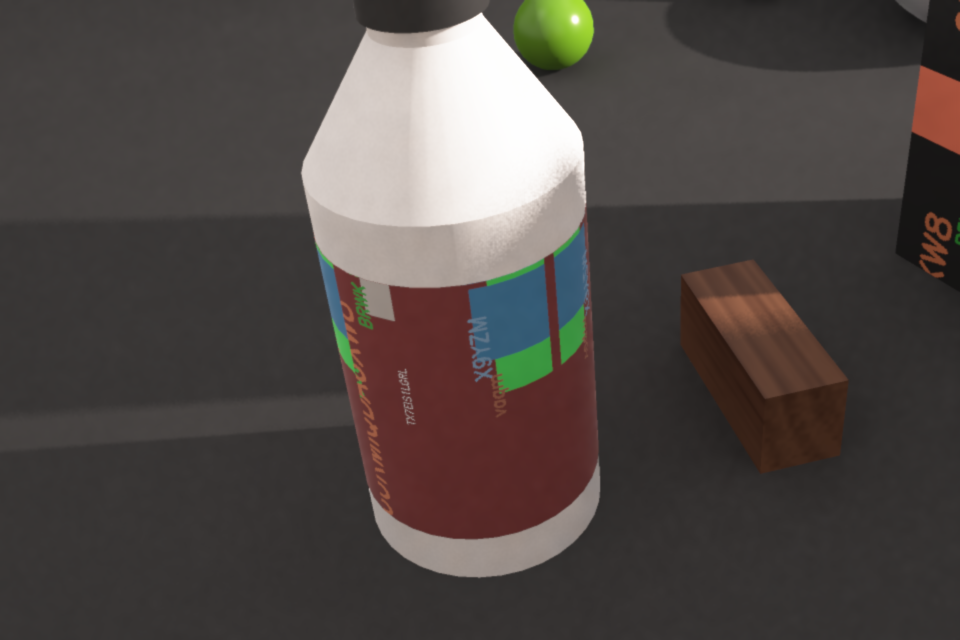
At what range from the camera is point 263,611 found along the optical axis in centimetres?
31.1

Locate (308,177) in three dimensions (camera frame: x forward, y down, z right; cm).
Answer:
(26.7, -3.3, -4.0)

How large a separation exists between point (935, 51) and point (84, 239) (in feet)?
1.115

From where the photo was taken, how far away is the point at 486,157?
24.8 centimetres

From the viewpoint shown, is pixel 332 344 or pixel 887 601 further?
pixel 332 344

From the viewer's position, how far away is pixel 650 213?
458mm

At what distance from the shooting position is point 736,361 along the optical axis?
1.099ft

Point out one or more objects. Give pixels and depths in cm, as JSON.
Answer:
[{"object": "ball", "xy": [553, 32], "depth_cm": 55.1}]

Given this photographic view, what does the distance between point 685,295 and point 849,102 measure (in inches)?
7.90

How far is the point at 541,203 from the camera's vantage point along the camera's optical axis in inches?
10.02

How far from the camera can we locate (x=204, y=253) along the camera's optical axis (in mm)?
467

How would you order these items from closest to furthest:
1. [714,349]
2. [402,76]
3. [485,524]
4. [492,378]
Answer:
[402,76] → [492,378] → [485,524] → [714,349]

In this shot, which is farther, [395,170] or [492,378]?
[492,378]

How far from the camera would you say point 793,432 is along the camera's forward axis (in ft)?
1.076

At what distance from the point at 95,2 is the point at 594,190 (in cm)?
41.7

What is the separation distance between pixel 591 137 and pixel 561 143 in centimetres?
25.9

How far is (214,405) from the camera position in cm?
38.6

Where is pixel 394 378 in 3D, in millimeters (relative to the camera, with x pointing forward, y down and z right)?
(277, 14, -21)
